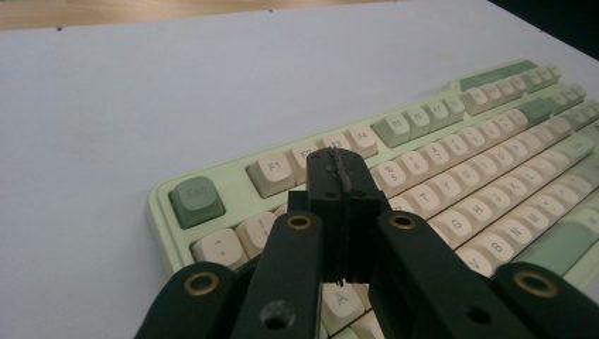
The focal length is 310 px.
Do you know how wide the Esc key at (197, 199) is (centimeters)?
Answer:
Best guess: 1.9 cm.
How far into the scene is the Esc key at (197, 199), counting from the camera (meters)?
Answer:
Its depth is about 0.128 m.
